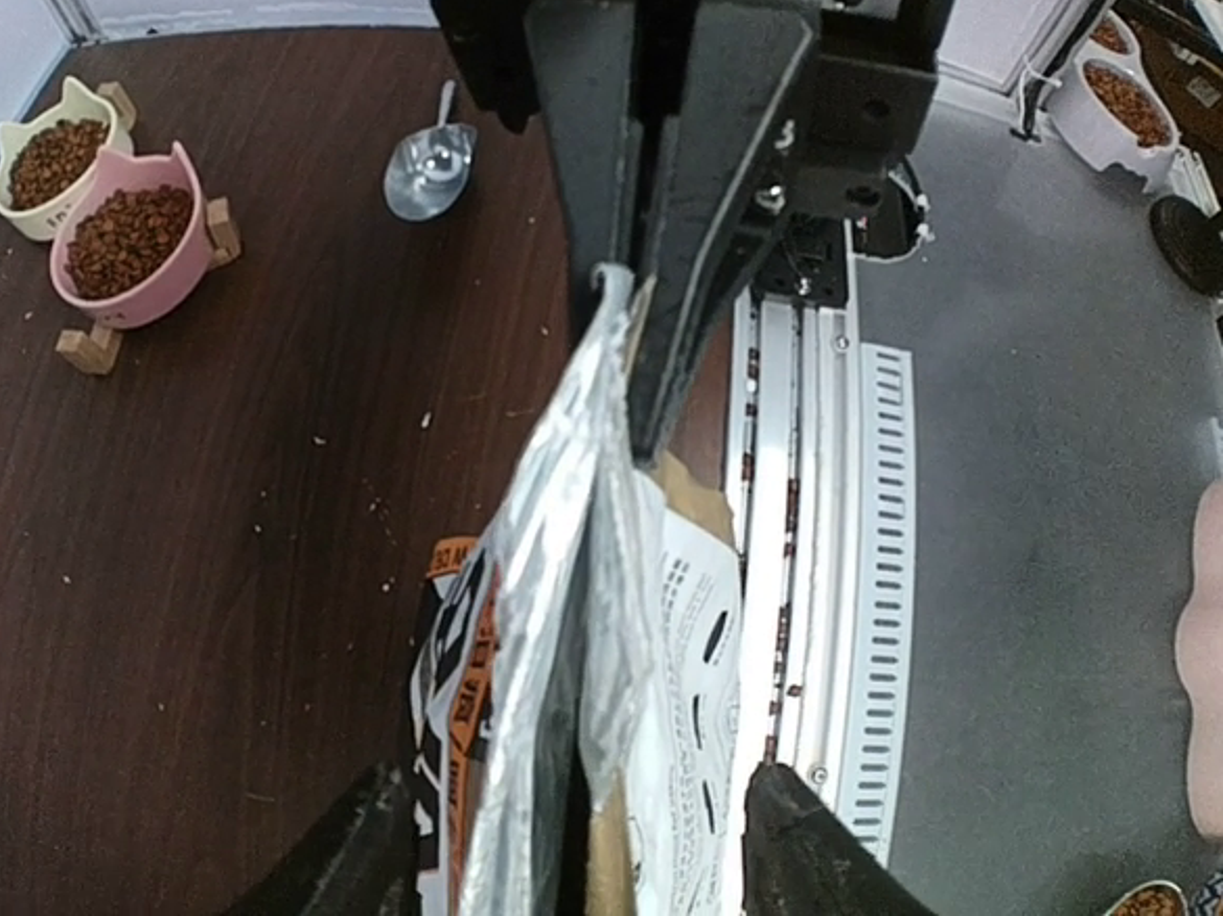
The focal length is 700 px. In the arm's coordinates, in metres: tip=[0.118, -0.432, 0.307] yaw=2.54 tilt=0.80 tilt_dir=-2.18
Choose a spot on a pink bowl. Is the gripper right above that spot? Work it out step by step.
Pink bowl: at (157, 298)
Going straight down, the gripper lands at: (579, 798)
Error right in the image ~ -0.279 m
Error up in the image ~ 0.248 m
Image right, in the arm's axes = (cos(yaw), sin(yaw)) = (cos(2.54), sin(2.54)) = (-0.824, 0.566)
Image up, in the arm's axes = (-sin(yaw), cos(yaw)) = (-0.566, -0.824)
Move = error right * image right + error up * image up = -0.279 * (-0.824, 0.566) + 0.248 * (-0.566, -0.824) = (0.090, -0.362) m
New position = tip + move = (0.118, -0.432) + (0.090, -0.362) = (0.208, -0.794) m
Distance to move = sqrt(0.090**2 + (-0.362)**2) = 0.373 m
Lined up (within 0.02 m)? 0.373 >= 0.02, so no
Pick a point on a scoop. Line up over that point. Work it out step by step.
Scoop: at (425, 174)
Going straight down, the gripper lands at: (579, 798)
Error right in the image ~ -0.101 m
Error up in the image ~ 0.340 m
Image right, in the arm's axes = (cos(yaw), sin(yaw)) = (cos(2.54), sin(2.54)) = (-0.824, 0.566)
Image up, in the arm's axes = (-sin(yaw), cos(yaw)) = (-0.566, -0.824)
Move = error right * image right + error up * image up = -0.101 * (-0.824, 0.566) + 0.340 * (-0.566, -0.824) = (-0.109, -0.337) m
New position = tip + move = (0.118, -0.432) + (-0.109, -0.337) = (0.009, -0.769) m
Distance to move = sqrt((-0.109)**2 + (-0.337)**2) = 0.354 m
Lined up already (within 0.02 m)? 0.354 >= 0.02, so no
